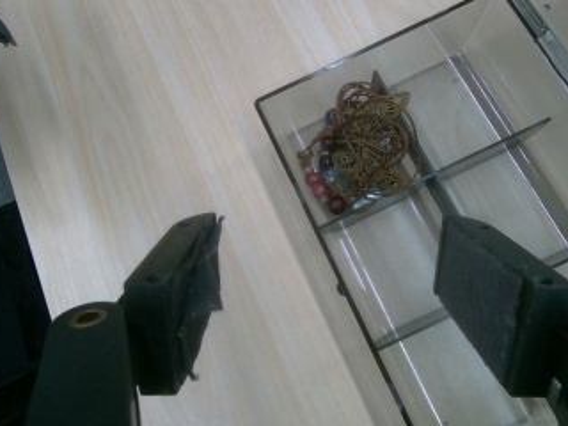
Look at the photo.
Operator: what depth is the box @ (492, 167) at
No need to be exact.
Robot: It's 20 cm away.
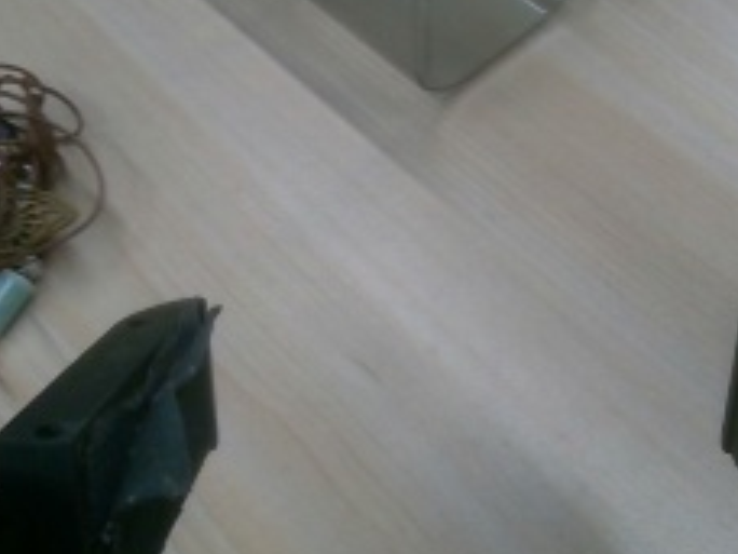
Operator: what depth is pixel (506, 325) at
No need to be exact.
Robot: It's 15 cm away.
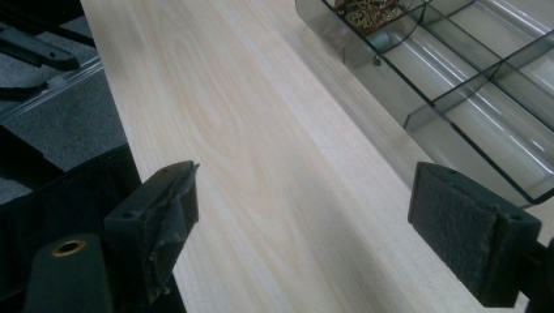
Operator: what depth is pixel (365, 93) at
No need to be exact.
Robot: It's 19 cm away.
